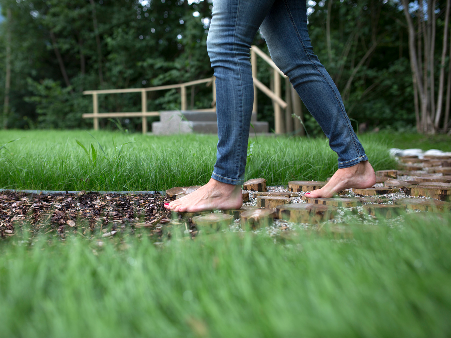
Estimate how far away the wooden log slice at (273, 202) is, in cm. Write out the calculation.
Edge pixels: (256, 201), (289, 202)
Actual size ≈ 12.4 cm
Size in pixels = √((289 - 256)² + (202 - 201)²) = 33 px
Focal length ≈ 320 px
Depth = focal length × actual size / size in pixels = 320 × 12.4 / 33 = 120.2 cm
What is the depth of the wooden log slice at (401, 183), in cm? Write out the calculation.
Edge pixels: (384, 182), (418, 184)
Actual size ≈ 17.6 cm
Size in pixels = √((418 - 384)² + (184 - 182)²) = 34 px
Depth = focal length × actual size / size in pixels = 320 × 17.6 / 34 = 165.6 cm
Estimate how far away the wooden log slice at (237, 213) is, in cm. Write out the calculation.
Edge pixels: (226, 213), (256, 207)
Actual size ≈ 11.2 cm
Size in pixels = √((256 - 226)² + (213 - 207)²) = 31 px
Depth = focal length × actual size / size in pixels = 320 × 11.2 / 31 = 115.6 cm
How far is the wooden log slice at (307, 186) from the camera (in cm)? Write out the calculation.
Edge pixels: (287, 183), (326, 182)
Actual size ≈ 18.9 cm
Size in pixels = √((326 - 287)² + (183 - 182)²) = 39 px
Depth = focal length × actual size / size in pixels = 320 × 18.9 / 39 = 155.1 cm
